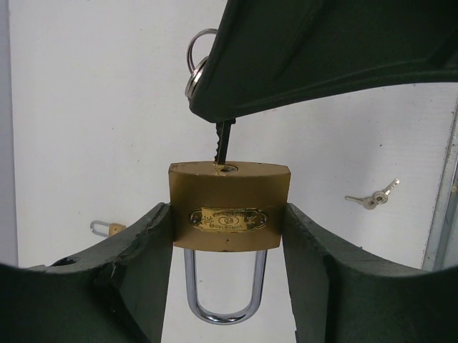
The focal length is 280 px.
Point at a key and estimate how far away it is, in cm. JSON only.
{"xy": [369, 203], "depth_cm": 32.5}
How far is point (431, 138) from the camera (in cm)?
29.7
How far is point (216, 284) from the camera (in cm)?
41.6
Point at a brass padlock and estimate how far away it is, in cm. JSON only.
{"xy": [227, 209], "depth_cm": 13.3}
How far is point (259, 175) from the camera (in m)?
0.129
